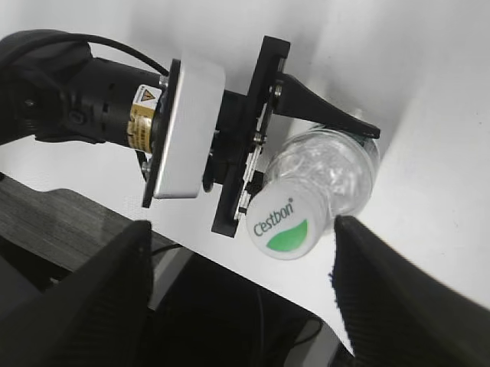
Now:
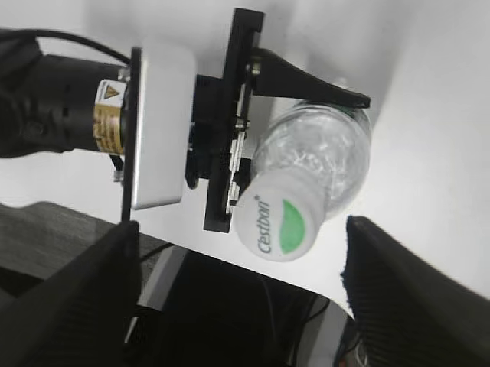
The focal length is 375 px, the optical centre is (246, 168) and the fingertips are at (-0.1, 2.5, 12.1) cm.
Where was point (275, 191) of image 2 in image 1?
[284, 198]
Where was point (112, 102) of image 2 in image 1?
[147, 104]
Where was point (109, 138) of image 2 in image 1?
[139, 135]
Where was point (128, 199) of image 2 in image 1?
[151, 188]
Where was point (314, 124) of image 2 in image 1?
[325, 145]
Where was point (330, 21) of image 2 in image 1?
[352, 56]
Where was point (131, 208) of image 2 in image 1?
[152, 197]
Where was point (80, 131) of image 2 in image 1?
[115, 126]
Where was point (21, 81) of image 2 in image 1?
[71, 76]
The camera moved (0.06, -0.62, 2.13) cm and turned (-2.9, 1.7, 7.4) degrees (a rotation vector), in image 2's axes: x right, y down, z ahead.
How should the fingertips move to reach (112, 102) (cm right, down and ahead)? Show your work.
Match in image 1: (147, 104)
Lens distortion: small
Corrected for the turn = (147, 104) rotated by (2.9, -1.7, -7.4) degrees = (125, 98)
Disparity in x = 125 - 112 = 13 px
Pixels from centre = 125 - 246 = -121 px
Depth = (focal length * move right - pixels from centre * move ahead) / disparity = (375 * 0.06 - (-121) * 2.13) / 13 = (22.5 - (-257.73)) / 13 = 280.23 / 13 = 21.6 cm
Right of the camera = (x - centre x) * depth / focal length = (112 - 246) * 21.6 / 375 = -7.7 cm
Down from the camera = (y - centre y) * depth / focal length = (102 - 168) * 21.6 / 375 = -3.8 cm
From the fingertips = (right, down, depth) - fingertips = (-7.7, -3.8, 21.6) - (-0.1, 2.5, 12.1) = (-7.6, -6.3, 9.5) cm
Between the fingers? no
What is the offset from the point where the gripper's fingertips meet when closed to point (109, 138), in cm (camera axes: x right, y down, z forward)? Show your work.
Match in image 1: (139, 135)
Lens distortion: small
Corrected for the turn = (139, 135) rotated by (2.9, -1.7, -7.4) degrees = (122, 130)
Disparity in x = 122 - 109 = 13 px
Pixels from centre = 122 - 246 = -124 px
Depth = (focal length * move right - pixels from centre * move ahead) / disparity = (375 * 0.06 - (-124) * 2.13) / 13 = (22.5 - (-264.12)) / 13 = 286.62 / 13 = 22.0 cm
Right of the camera = (x - centre x) * depth / focal length = (109 - 246) * 22.0 / 375 = -8.0 cm
Down from the camera = (y - centre y) * depth / focal length = (138 - 168) * 22.0 / 375 = -1.8 cm
From the fingertips = (right, down, depth) - fingertips = (-8.0, -1.8, 22.0) - (-0.1, 2.5, 12.1) = (-7.9, -4.3, 9.9) cm
Between the fingers? no
